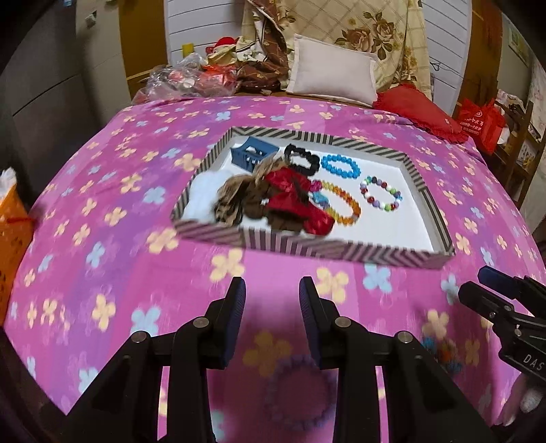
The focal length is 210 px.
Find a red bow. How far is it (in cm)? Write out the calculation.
Position in the image: (294, 185)
Opposite edges: (264, 179), (334, 222)
Size in pixels = √((334 − 264)² + (222 − 179)²) = 82 px
Real size ≈ 10.0 cm
Distance = focal length × real size ÷ size in pixels = 210 × 10.0 ÷ 82 = 25.6 cm
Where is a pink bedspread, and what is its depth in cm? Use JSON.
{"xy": [106, 270], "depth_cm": 19.6}
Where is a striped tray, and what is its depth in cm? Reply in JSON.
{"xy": [217, 232], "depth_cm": 20.7}
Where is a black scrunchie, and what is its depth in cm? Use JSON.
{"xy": [290, 150], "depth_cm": 32.3}
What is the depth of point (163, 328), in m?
0.164
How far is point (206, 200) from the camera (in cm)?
21.4
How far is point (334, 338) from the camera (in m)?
0.071
